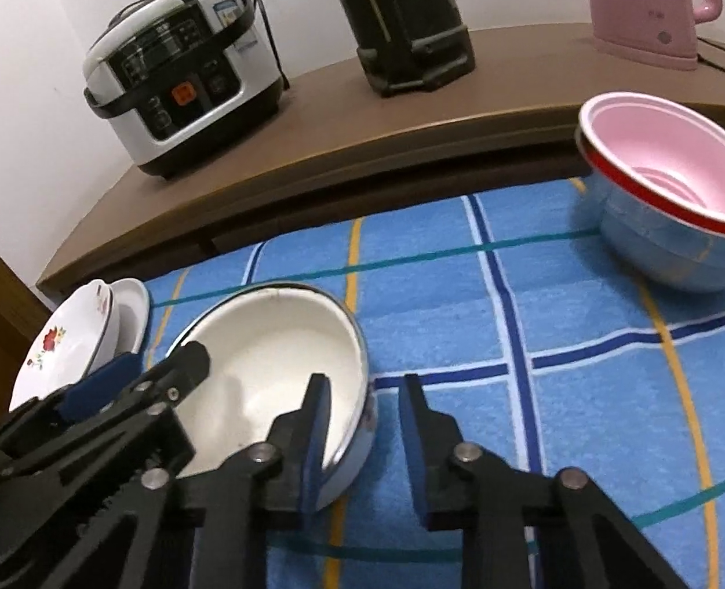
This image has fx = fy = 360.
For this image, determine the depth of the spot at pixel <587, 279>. The camera is 156 mm from the spot at pixel <587, 279>.
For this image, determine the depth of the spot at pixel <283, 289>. The camera is 155 mm from the spot at pixel <283, 289>.
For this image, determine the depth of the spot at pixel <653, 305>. The camera is 132 mm from the spot at pixel <653, 305>.
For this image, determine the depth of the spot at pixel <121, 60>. The camera is 228 mm from the spot at pixel <121, 60>.
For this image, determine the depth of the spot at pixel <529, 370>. The camera is 140 mm from the spot at pixel <529, 370>.
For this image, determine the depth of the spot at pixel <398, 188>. The camera is 261 mm from the spot at pixel <398, 188>.
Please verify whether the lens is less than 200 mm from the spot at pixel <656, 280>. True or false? true
